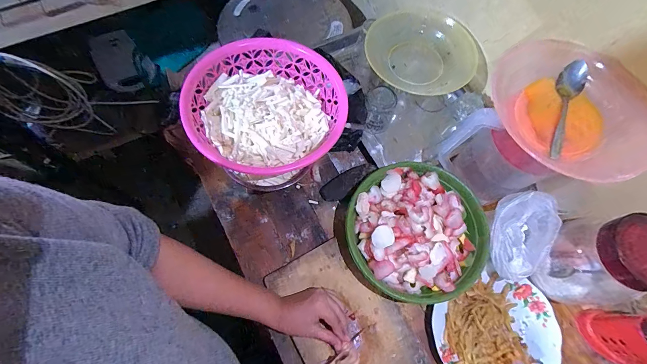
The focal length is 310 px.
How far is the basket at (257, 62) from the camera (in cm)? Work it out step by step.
Endpoints: (179, 107), (348, 107)
Actual size ≈ 28.8 cm
Size in the image = 348 - 179 = 169 px
Depth = focal length · actual size / size in the image = 310 · 28.8 / 169 = 52.8 cm
